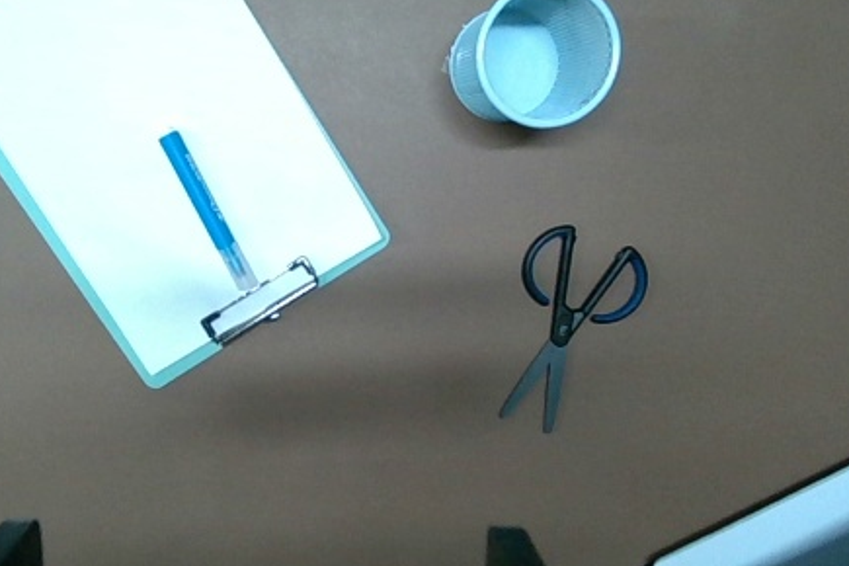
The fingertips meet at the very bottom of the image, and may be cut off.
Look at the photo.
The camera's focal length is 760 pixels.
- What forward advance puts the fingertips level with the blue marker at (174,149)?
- 39.9 centimeters
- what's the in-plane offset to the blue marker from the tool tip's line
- left by 9.1 centimeters and up by 10.2 centimeters
